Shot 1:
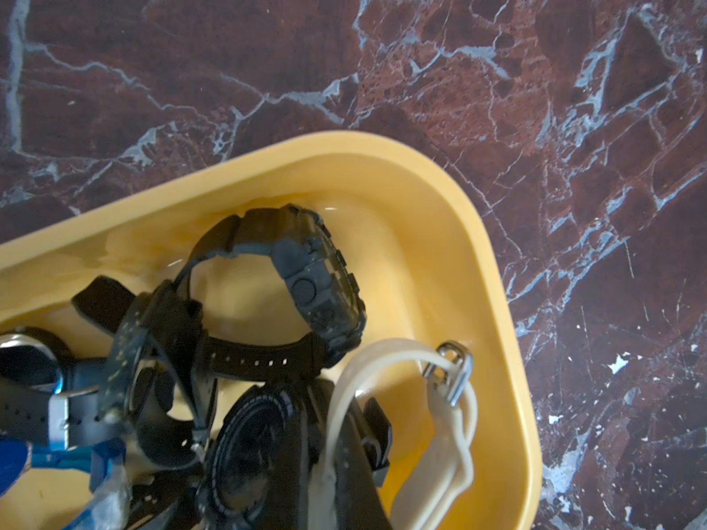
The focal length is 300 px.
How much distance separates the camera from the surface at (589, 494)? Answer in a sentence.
The range from the camera to the surface at (589, 494) is 20.4 centimetres.

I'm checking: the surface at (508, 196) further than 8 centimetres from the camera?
yes

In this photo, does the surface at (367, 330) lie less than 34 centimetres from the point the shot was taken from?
yes

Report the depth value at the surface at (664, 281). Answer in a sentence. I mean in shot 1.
From where the picture was taken, the surface at (664, 281) is about 19.2 centimetres away.

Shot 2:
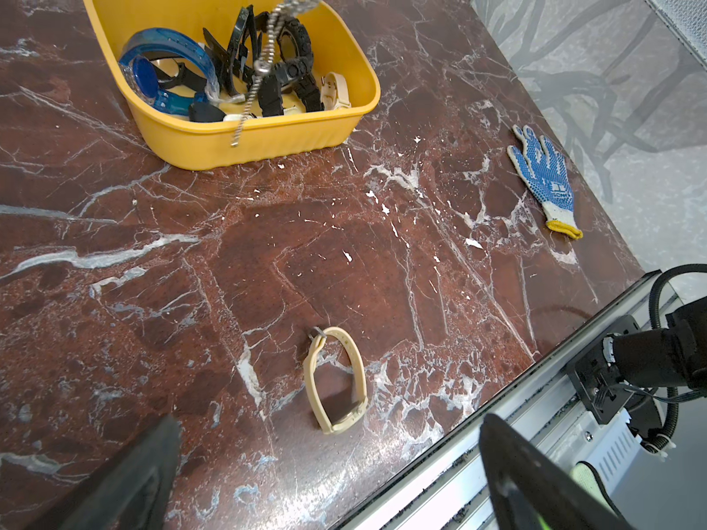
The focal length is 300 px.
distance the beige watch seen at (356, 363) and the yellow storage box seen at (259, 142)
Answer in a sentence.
The distance of the beige watch seen at (356, 363) from the yellow storage box seen at (259, 142) is about 20.1 centimetres.

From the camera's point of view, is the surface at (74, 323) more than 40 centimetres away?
no

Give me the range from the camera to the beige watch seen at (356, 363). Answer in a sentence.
From the lens, the beige watch seen at (356, 363) is about 25.7 centimetres away.

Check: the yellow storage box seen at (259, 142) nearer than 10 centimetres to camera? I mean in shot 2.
no

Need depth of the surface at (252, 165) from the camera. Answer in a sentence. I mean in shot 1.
From the lens, the surface at (252, 165) is about 8.0 centimetres away.

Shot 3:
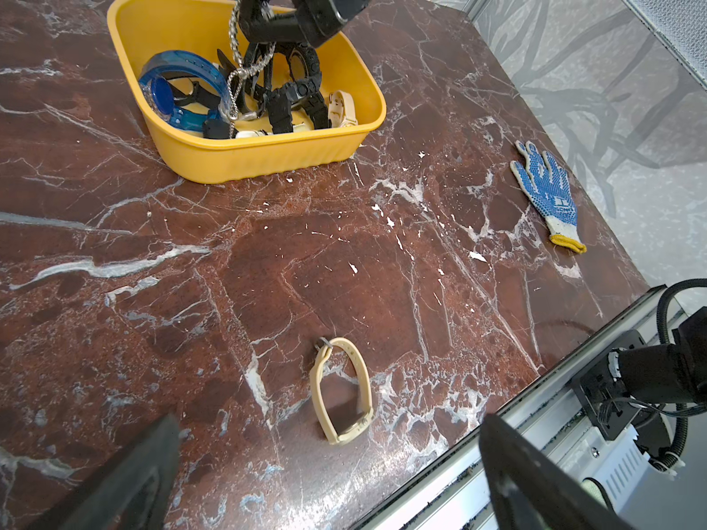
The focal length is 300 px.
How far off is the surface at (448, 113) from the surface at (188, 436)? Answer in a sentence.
The Euclidean distance from the surface at (188, 436) to the surface at (448, 113) measures 55.8 centimetres.

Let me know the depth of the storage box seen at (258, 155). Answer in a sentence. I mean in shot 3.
The photo places the storage box seen at (258, 155) at a depth of 25.7 centimetres.

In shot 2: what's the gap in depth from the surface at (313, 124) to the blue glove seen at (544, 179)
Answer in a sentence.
The camera's distance to the blue glove seen at (544, 179) is greater than its distance to the surface at (313, 124) by 26.6 centimetres.

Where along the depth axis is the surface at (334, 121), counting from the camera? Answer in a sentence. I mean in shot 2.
The camera sees the surface at (334, 121) at a depth of 29.0 centimetres.

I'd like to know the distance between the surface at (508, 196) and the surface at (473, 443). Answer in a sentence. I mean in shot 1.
Measured in 3D, the distance from the surface at (508, 196) to the surface at (473, 443) is 11.7 centimetres.

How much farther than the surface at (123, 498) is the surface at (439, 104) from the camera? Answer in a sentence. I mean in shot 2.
The depth of the surface at (439, 104) exceeds that of the surface at (123, 498) by 43.0 centimetres.

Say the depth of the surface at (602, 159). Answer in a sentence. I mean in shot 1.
The surface at (602, 159) appears at a camera distance of 17.4 centimetres.

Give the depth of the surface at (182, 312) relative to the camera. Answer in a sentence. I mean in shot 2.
The surface at (182, 312) has a depth from the camera of 21.7 centimetres.

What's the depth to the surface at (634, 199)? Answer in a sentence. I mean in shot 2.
From where the picture was taken, the surface at (634, 199) is about 62.8 centimetres away.

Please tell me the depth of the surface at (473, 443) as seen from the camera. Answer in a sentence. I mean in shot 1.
The camera sees the surface at (473, 443) at a depth of 13.5 centimetres.

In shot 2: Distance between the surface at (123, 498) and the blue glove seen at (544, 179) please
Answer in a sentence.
The straight-line distance between the surface at (123, 498) and the blue glove seen at (544, 179) is 64.0 centimetres.

